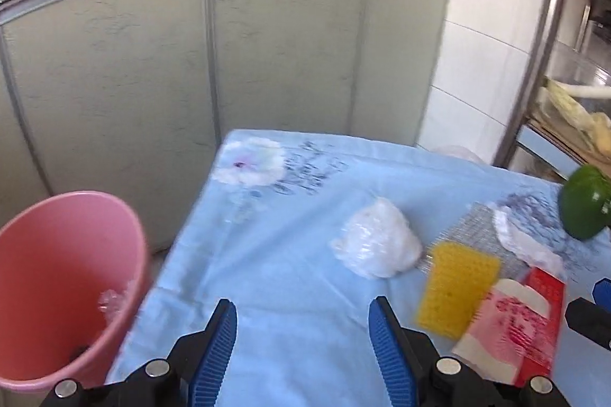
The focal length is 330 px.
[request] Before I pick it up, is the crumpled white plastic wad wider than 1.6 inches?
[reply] Yes
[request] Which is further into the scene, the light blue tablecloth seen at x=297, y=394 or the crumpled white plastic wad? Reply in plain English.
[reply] The crumpled white plastic wad, it's more distant.
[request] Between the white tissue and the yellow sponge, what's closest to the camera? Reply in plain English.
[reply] The yellow sponge is nearer the lens.
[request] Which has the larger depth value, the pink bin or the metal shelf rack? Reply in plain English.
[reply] That's the metal shelf rack.
